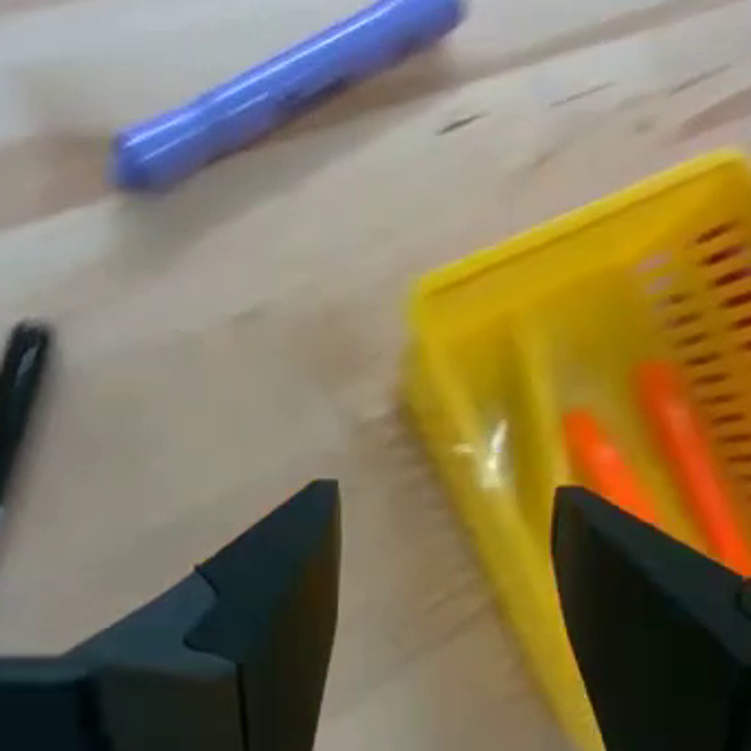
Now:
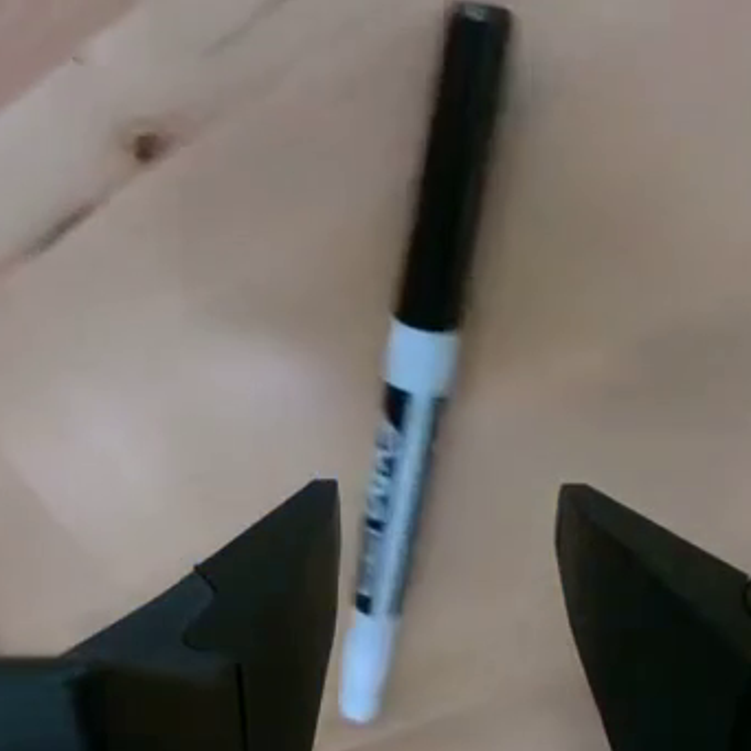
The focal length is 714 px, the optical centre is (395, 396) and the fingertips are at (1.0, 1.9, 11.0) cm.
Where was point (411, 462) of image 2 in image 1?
out of view
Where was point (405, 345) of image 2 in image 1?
out of view
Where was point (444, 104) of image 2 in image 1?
[2, 373]
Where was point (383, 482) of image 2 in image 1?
out of view
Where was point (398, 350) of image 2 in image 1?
out of view
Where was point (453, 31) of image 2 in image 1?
[14, 342]
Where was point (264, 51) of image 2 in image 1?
out of view
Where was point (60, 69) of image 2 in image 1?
out of view
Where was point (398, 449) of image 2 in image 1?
out of view
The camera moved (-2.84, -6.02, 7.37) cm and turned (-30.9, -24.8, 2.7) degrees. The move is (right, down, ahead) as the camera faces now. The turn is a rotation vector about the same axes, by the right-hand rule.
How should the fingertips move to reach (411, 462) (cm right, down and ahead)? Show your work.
In image 1: out of view, so can't triangulate
Depth ≈ 12.3 cm
Right of the camera = (x - centre x) * depth / focal length = (411 - 395) * 12.3 / 714 = 0.3 cm
Down from the camera = (y - centre y) * depth / focal length = (462 - 396) * 12.3 / 714 = 1.1 cm
Offset = (right, down, depth) - fingertips = (0.3, 1.1, 12.3) - (1.0, 1.9, 11.0) = (-0.7, -0.8, 1.3) cm
Is that point where the fingertips would close? no
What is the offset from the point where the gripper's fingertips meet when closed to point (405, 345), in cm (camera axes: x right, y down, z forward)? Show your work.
In image 1: out of view, so can't triangulate
Depth ≈ 11.5 cm
Right of the camera = (x - centre x) * depth / focal length = (405 - 395) * 11.5 / 714 = 0.2 cm
Down from the camera = (y - centre y) * depth / focal length = (345 - 396) * 11.5 / 714 = -0.8 cm
Offset = (right, down, depth) - fingertips = (0.2, -0.8, 11.5) - (1.0, 1.9, 11.0) = (-0.8, -2.7, 0.5) cm
Is that point where the fingertips would close? no
